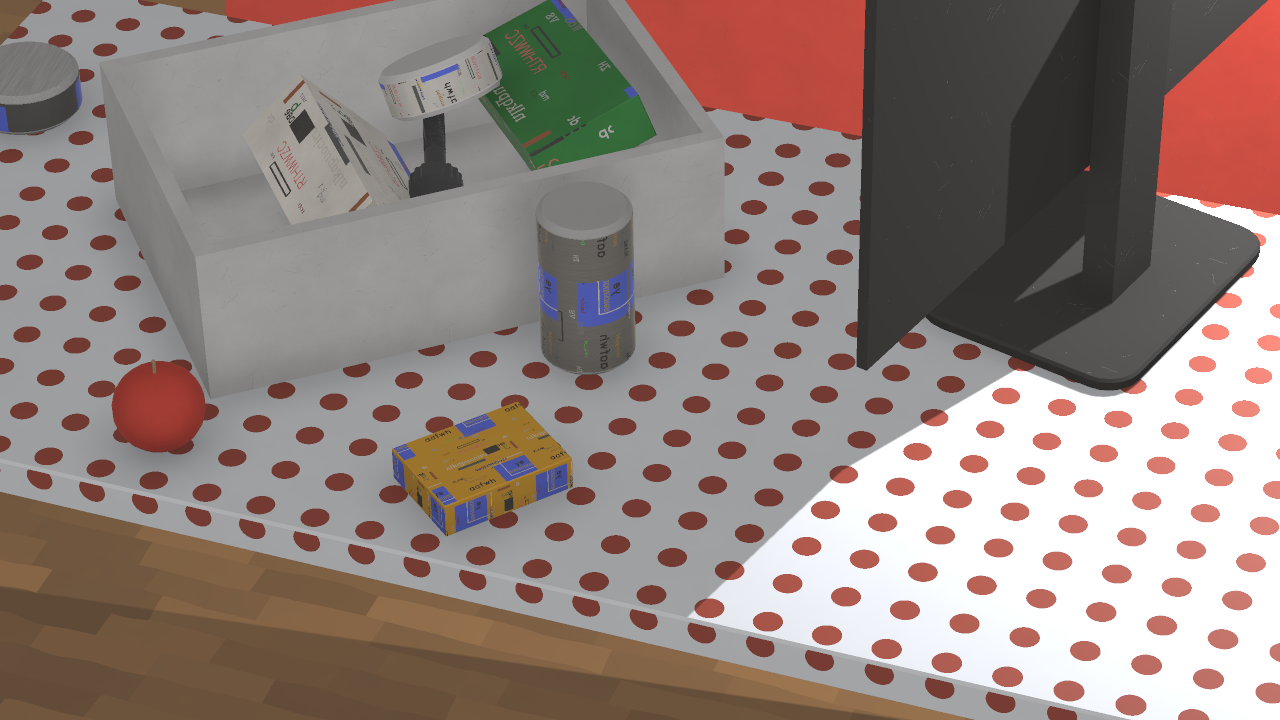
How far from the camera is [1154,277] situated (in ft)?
8.575

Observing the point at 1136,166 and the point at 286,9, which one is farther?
the point at 286,9

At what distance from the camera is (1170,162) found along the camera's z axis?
306.1cm

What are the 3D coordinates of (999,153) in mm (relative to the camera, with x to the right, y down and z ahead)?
(235, -135, 2411)

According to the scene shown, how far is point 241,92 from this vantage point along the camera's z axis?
2.701m

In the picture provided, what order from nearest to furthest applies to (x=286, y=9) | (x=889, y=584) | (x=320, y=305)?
(x=889, y=584) < (x=320, y=305) < (x=286, y=9)

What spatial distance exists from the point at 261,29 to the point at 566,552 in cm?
51.9

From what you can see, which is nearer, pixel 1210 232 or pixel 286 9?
pixel 1210 232

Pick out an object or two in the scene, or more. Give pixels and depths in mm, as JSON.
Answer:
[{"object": "can", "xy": [440, 77], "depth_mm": 2603}]

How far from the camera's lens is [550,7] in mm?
2727

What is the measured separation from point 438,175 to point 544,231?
0.129m

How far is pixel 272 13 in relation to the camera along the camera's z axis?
3307 millimetres

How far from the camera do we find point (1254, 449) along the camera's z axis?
2.473 m

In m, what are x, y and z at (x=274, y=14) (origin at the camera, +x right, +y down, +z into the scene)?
(-0.327, -0.309, 3.306)

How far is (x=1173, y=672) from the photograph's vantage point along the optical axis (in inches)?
90.44

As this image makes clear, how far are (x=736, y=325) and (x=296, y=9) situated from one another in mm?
846

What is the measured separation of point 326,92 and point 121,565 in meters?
0.903

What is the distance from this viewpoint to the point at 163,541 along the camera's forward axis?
3526 millimetres
